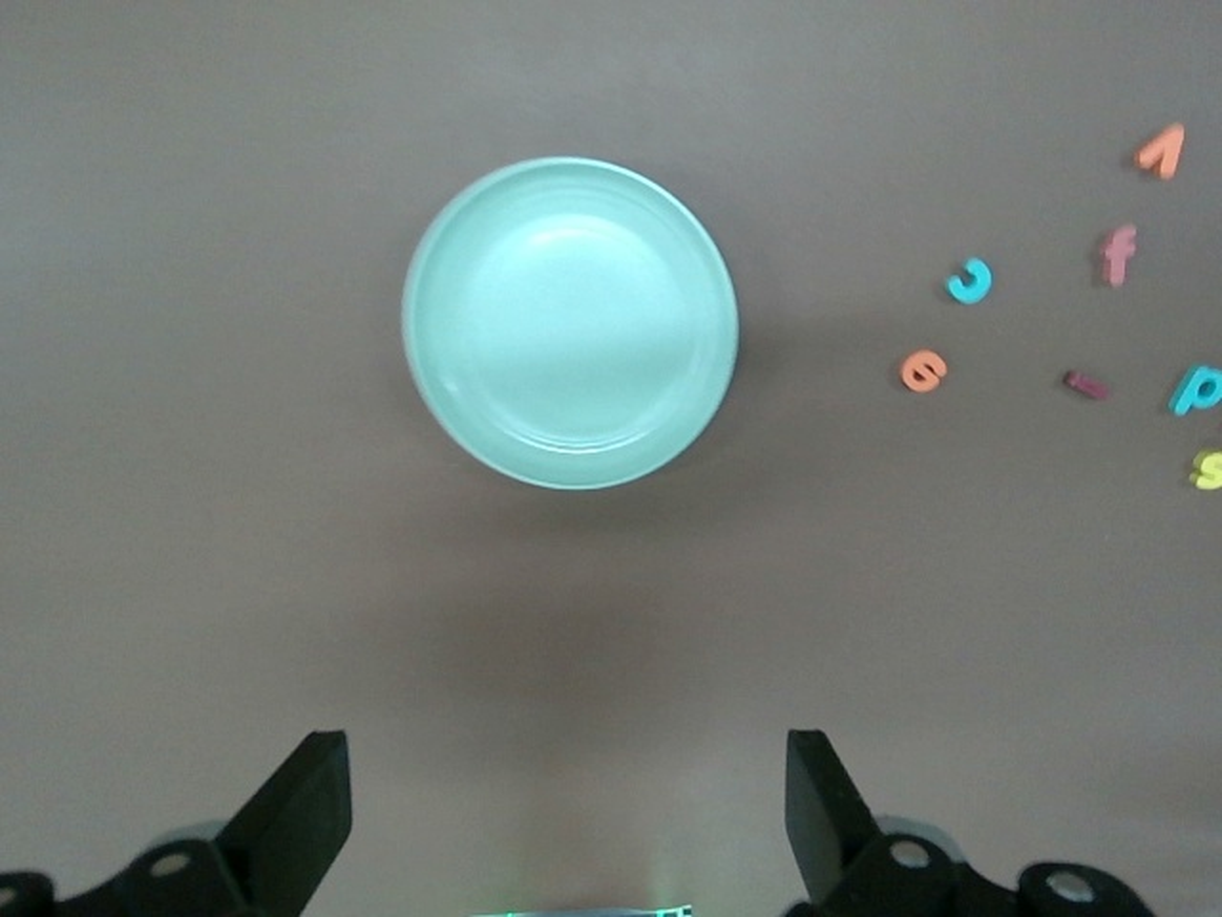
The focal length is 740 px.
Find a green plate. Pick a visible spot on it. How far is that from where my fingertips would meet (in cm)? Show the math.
Where the fingertips would meet: pixel (570, 746), depth: about 16.4 cm
Green plate: pixel (569, 316), depth: about 45.8 cm
Ahead = object depth - fingertip depth = 45.8 - 16.4 = 29.4 cm
Right of the fingertips: about -1.9 cm
Down from the fingertips: about -15.5 cm
Straight-line distance = sqrt(ahead^2 + right^2 + down^2) = sqrt(29.4^2 + (-1.9)^2 + (-15.5)^2) = 33.3 cm
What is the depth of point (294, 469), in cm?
50.1
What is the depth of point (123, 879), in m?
0.101
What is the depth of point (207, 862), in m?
0.104
